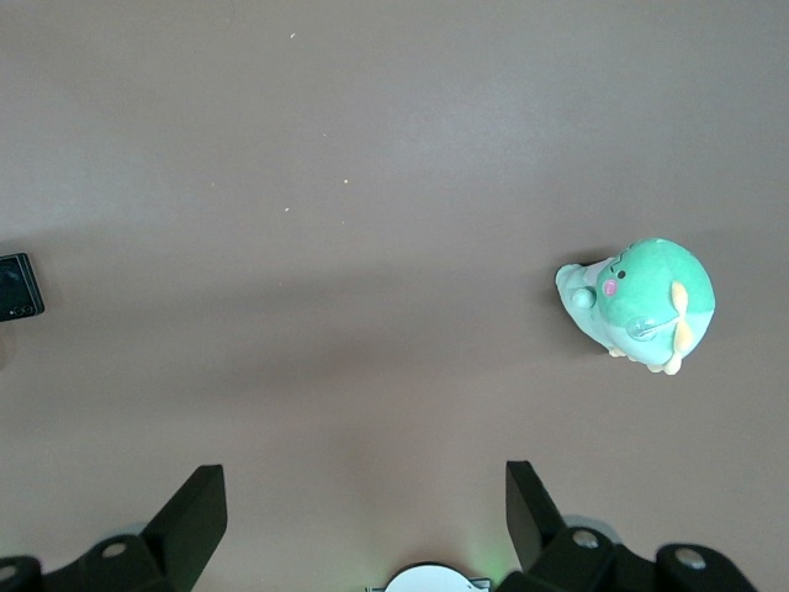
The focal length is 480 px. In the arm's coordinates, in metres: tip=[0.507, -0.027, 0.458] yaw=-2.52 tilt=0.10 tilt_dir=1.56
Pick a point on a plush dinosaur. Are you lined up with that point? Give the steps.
Plush dinosaur: at (645, 301)
Spot straight below the gripper: (407, 273)
Gap right in the image ≈ 0.227 m
Gap up in the image ≈ -0.003 m
Image right, in the arm's axes = (cos(yaw), sin(yaw)) = (cos(-2.52), sin(-2.52)) = (-0.813, -0.582)
Image up, in the arm's axes = (-sin(yaw), cos(yaw)) = (0.582, -0.813)
Move = gap right × image right + gap up × image up = 0.227 × (-0.813, -0.582) + (-0.003) × (0.582, -0.813) = (-0.186, -0.130) m
New position = tip + move = (0.507, -0.027) + (-0.186, -0.130) = (0.321, -0.157) m
Length of the move = √((-0.186)² + (-0.130)²) = 0.227 m
Lined up (within 0.02 m)? 0.227 ≥ 0.02, so no
